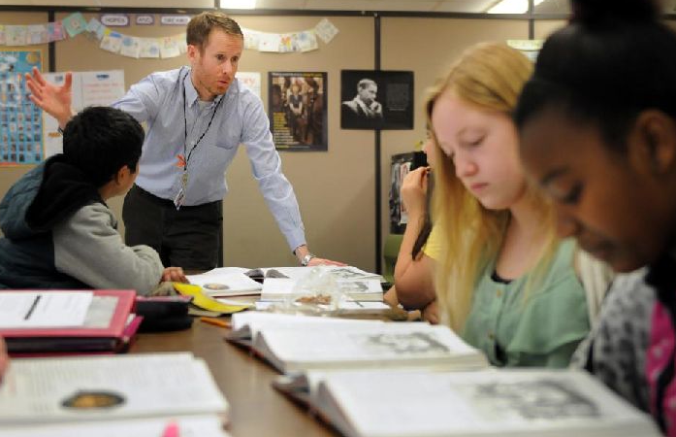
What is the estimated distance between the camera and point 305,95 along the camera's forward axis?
3.42 metres

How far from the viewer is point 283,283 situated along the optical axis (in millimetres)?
1687

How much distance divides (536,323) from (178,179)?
6.16ft

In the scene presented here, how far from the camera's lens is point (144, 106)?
8.32 feet

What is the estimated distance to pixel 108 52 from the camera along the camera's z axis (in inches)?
129

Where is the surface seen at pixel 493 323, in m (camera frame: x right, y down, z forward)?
(0.24, 0.16, 1.09)

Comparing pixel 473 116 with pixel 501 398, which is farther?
pixel 473 116

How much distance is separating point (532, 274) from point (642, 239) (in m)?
0.51

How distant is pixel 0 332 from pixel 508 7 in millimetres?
3403

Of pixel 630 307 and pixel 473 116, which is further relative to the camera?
pixel 473 116

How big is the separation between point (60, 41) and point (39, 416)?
299 cm

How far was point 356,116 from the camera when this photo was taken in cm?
345

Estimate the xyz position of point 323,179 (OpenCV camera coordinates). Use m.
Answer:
(-0.07, -0.19, 3.46)

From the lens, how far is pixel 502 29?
3.52 metres

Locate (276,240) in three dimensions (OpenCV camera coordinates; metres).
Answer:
(-0.30, 0.11, 3.46)

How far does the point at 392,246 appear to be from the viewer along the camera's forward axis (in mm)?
3118

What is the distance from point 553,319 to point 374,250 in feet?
8.27

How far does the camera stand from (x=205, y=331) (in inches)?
48.3

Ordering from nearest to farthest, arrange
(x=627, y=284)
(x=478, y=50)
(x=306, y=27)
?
(x=627, y=284), (x=478, y=50), (x=306, y=27)

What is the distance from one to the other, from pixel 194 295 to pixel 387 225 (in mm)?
2079

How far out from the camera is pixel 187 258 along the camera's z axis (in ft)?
8.40

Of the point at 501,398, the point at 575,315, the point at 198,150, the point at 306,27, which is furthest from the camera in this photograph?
the point at 306,27

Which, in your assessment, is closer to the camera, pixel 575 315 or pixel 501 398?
pixel 501 398
